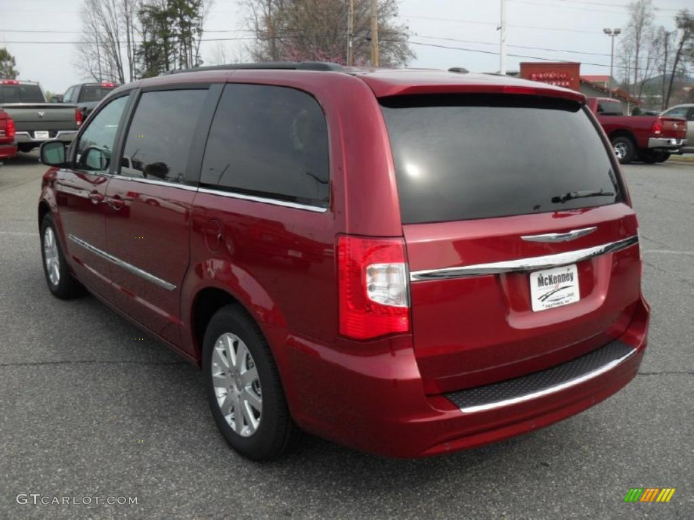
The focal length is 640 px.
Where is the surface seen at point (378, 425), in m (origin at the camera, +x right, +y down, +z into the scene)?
(0.11, 0.57, 2.22)

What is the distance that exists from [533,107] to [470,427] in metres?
1.34

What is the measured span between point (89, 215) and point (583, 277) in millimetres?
3092

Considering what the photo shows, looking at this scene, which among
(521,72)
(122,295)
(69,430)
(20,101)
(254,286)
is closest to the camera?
(254,286)

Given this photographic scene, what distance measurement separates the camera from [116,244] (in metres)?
3.78

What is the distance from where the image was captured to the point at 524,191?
8.09 feet

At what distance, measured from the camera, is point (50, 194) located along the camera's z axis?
4.93 metres

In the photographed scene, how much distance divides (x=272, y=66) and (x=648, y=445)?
2518 mm

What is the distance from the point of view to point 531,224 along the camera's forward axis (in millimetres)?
2400

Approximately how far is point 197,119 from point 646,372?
3006mm

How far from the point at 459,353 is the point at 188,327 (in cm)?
146

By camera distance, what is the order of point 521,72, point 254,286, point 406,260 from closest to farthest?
point 406,260
point 254,286
point 521,72

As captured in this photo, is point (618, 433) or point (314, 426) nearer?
point (314, 426)

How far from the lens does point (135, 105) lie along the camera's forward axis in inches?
149

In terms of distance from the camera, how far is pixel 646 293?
5.62m

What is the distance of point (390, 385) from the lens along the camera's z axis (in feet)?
7.07

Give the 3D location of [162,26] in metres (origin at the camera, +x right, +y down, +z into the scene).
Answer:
(-16.74, -21.23, 58.03)

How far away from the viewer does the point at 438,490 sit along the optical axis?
2.67 metres

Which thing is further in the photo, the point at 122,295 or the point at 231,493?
the point at 122,295

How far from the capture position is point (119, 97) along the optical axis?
13.5ft

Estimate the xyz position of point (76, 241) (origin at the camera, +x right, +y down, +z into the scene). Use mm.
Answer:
(-1889, -130, 4477)

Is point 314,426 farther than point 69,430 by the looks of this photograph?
No

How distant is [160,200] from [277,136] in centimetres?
91
